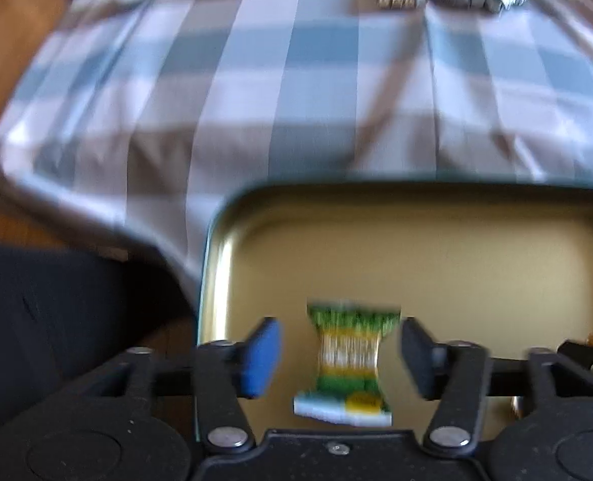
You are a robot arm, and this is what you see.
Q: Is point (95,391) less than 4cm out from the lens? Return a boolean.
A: false
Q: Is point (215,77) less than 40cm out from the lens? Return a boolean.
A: true
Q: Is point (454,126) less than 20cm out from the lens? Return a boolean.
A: false
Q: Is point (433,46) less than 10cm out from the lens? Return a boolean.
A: false
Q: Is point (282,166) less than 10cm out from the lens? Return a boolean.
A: false
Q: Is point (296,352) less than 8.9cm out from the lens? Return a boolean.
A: false
